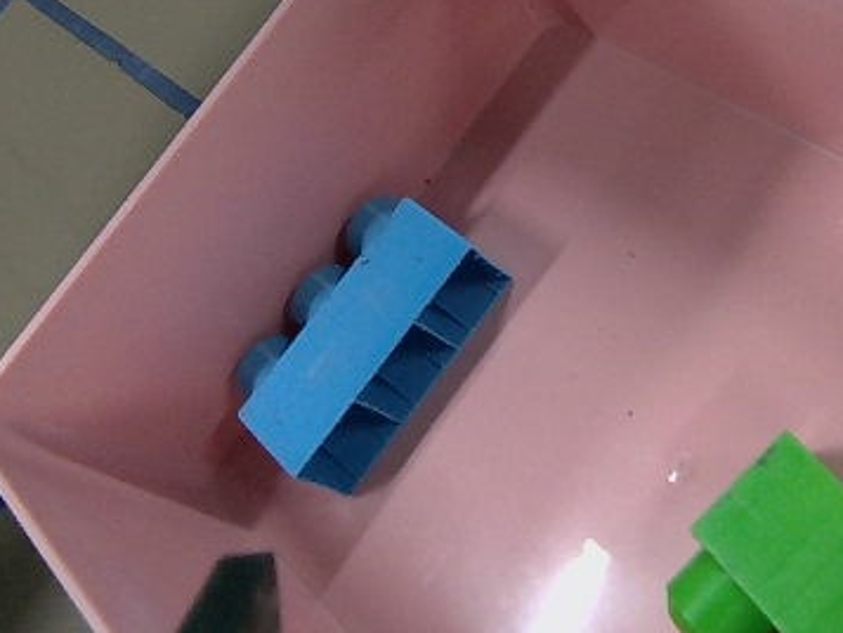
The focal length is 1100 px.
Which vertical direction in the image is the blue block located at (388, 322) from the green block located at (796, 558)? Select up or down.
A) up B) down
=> A
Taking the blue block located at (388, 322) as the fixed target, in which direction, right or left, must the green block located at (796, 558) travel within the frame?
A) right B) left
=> B
